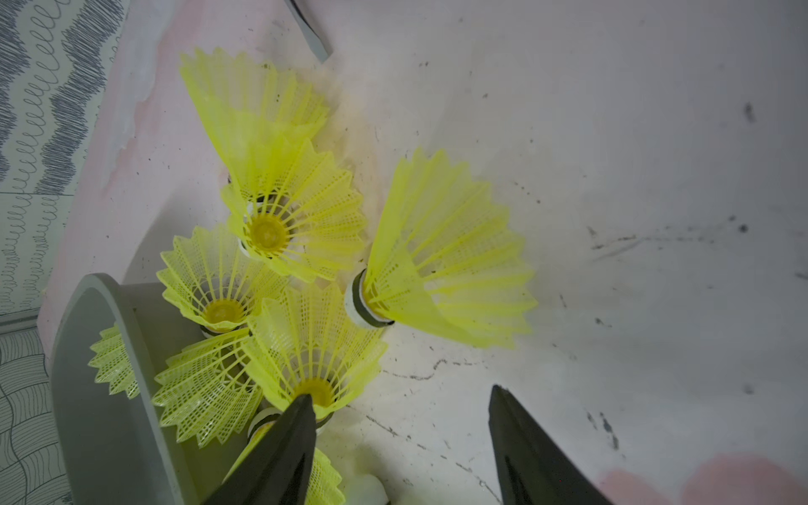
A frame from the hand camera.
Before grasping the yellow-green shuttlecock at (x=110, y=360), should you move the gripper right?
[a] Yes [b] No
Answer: [b]
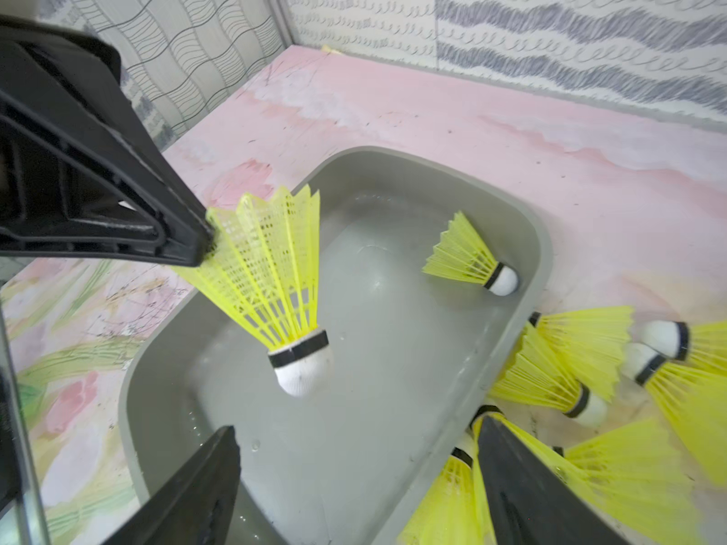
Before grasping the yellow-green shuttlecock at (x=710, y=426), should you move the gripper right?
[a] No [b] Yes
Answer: [b]
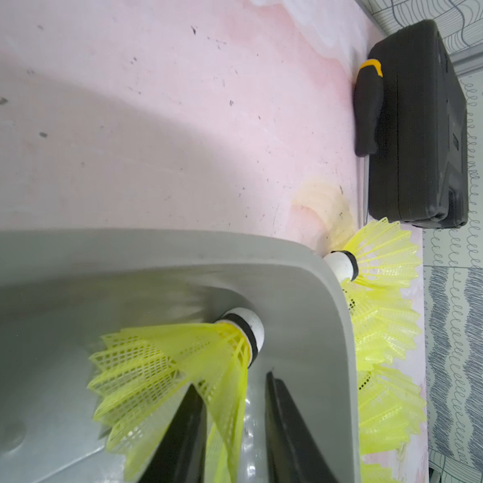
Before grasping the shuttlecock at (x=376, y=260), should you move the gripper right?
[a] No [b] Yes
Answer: [b]
